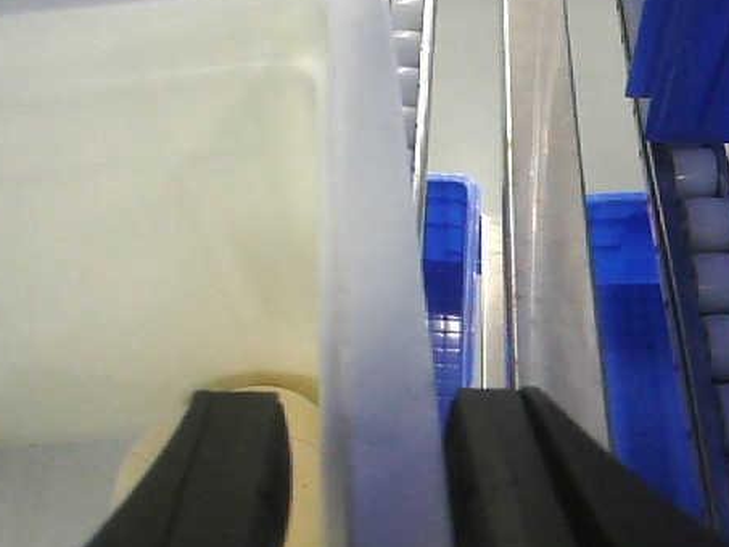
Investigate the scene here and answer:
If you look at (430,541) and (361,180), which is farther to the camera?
(361,180)

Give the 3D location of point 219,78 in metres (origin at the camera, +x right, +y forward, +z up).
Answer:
(-0.036, 0.199, 0.049)

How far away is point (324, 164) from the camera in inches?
6.15

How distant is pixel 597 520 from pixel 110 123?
0.17m

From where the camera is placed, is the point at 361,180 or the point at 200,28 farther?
the point at 200,28

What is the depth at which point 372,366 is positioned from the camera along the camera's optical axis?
0.12 meters

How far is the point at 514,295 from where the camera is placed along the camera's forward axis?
38.2cm

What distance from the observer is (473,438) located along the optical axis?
0.337ft

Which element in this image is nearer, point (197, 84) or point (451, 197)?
point (197, 84)

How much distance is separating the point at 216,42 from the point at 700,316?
309mm

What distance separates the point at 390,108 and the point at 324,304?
4.9 centimetres

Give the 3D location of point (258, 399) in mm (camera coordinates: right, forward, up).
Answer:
(-14, 107, -17)

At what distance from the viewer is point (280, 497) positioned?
3.99 inches

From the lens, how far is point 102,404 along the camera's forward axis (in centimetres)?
32.6

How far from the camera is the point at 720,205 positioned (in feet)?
1.45

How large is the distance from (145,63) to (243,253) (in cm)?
7.2

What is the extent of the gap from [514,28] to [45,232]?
0.33 m

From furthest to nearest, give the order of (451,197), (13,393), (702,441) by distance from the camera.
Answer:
(451,197) → (702,441) → (13,393)

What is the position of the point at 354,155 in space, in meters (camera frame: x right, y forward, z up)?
(-0.002, 0.154, 0.023)

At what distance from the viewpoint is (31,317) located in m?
0.27

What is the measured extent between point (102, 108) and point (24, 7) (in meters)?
0.03

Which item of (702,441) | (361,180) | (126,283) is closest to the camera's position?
(361,180)

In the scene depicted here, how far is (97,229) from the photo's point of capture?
9.35 inches
